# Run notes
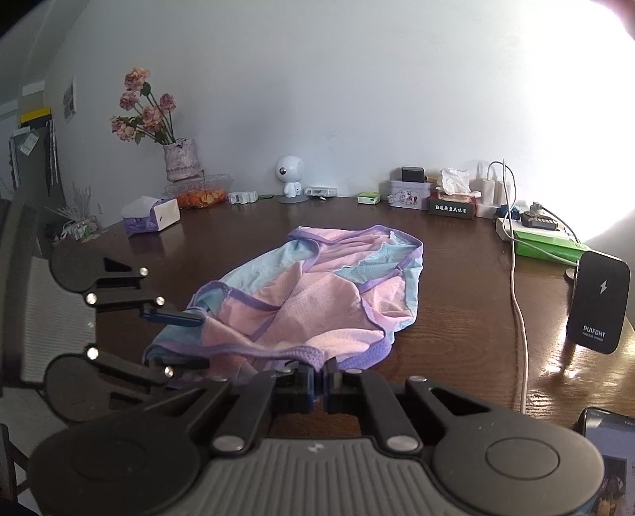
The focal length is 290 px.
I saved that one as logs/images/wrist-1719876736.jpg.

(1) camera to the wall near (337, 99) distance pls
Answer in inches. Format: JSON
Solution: {"answer_in": 27.2}
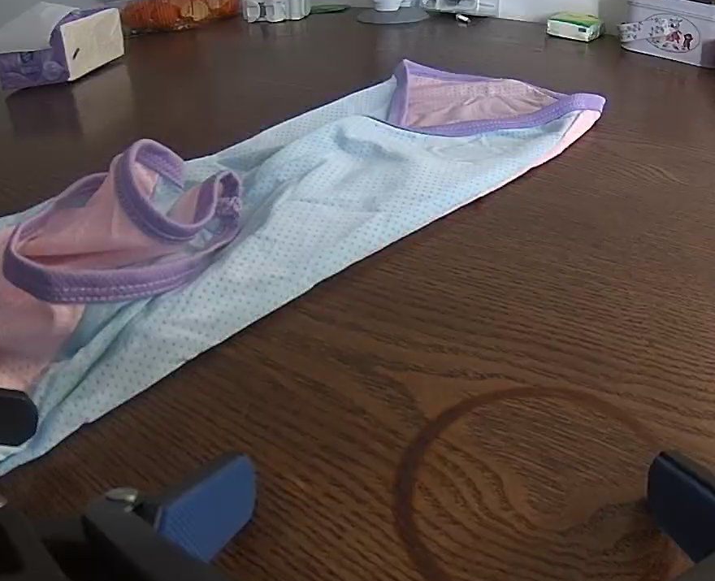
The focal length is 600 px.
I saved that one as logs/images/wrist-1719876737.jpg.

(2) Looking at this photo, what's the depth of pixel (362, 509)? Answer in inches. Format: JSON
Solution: {"answer_in": 6.1}
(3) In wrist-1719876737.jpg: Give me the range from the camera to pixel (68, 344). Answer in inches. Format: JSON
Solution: {"answer_in": 7.2}
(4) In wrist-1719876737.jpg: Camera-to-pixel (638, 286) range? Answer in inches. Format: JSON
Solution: {"answer_in": 8.7}
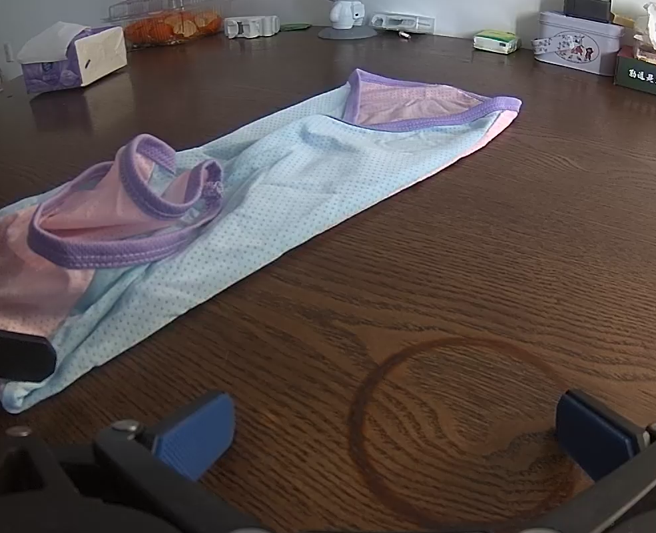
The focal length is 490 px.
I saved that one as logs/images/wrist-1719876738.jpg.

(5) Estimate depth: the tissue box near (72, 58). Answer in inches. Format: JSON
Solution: {"answer_in": 22.3}
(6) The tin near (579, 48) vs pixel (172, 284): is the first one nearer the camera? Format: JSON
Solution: {"answer": false}
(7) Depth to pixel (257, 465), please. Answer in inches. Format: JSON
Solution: {"answer_in": 5.9}
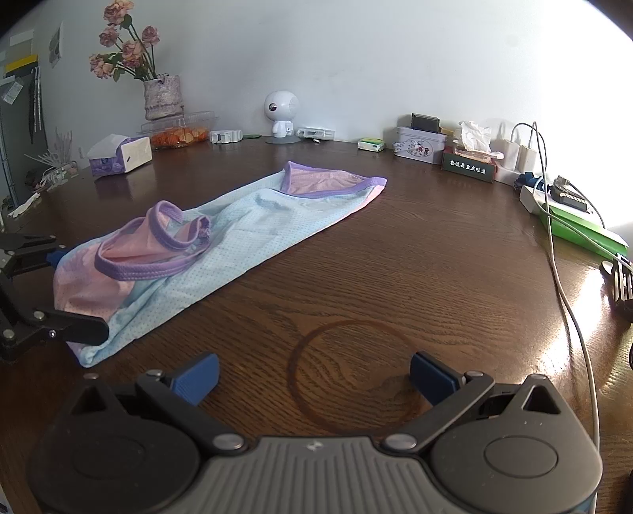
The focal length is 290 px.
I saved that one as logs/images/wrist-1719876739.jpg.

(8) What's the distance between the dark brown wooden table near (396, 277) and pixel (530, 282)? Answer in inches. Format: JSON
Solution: {"answer_in": 5.4}
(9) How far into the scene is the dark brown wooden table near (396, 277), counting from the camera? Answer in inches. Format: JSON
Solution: {"answer_in": 9.0}
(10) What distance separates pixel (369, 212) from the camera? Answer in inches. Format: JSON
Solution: {"answer_in": 12.8}
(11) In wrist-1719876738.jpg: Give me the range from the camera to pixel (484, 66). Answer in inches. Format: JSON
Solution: {"answer_in": 20.1}
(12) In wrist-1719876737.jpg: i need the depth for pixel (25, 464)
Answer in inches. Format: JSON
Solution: {"answer_in": 7.0}
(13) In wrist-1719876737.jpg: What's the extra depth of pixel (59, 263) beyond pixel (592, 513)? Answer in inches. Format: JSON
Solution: {"answer_in": 1.4}
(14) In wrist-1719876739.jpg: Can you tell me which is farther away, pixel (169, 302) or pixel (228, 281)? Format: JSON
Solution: {"answer": "pixel (228, 281)"}
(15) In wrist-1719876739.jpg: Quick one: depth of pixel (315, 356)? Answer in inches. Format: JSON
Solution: {"answer_in": 6.6}
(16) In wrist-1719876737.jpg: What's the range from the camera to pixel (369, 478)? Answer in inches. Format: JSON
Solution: {"answer_in": 6.4}
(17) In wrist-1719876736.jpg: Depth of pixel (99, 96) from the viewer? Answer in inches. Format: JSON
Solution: {"answer_in": 49.2}
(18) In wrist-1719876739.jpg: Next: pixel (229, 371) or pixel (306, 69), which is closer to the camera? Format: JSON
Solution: {"answer": "pixel (229, 371)"}
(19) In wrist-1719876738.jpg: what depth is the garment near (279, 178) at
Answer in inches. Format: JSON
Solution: {"answer_in": 10.1}
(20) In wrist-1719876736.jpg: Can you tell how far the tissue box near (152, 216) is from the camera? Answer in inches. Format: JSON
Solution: {"answer_in": 26.3}
